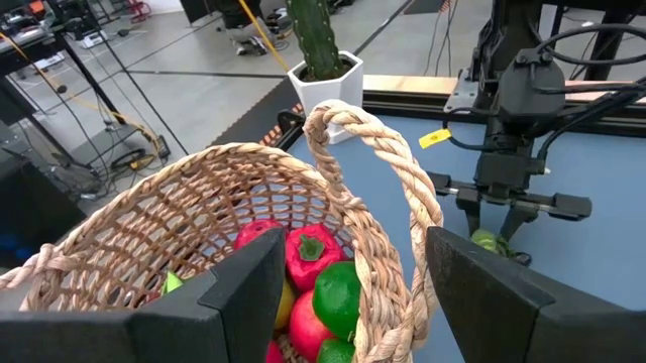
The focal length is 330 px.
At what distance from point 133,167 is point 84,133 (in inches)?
27.97

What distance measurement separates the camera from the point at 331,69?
1.977 ft

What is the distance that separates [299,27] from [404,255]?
16.03 inches

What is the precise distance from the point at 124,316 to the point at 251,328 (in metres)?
0.04

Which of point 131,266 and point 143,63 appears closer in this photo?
point 131,266

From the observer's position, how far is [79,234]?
10.09 inches

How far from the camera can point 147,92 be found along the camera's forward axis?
11.924 feet

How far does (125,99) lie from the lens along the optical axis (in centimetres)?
341.0

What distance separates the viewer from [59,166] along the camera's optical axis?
2.35m

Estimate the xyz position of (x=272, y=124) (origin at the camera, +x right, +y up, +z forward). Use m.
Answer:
(-0.408, 0.459, 2.491)

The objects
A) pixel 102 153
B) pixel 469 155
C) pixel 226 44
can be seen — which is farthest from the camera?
pixel 226 44

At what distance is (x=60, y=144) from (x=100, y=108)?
0.66m

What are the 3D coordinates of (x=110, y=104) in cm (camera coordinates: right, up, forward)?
(-185.1, 69.2, 278.3)

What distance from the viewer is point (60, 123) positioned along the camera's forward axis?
9.876 ft

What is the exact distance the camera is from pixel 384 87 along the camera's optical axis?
2.608 feet

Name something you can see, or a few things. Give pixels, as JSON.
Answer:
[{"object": "rope handle", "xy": [394, 192]}]

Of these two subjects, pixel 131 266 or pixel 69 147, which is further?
pixel 69 147

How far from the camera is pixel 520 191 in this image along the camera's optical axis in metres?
0.37
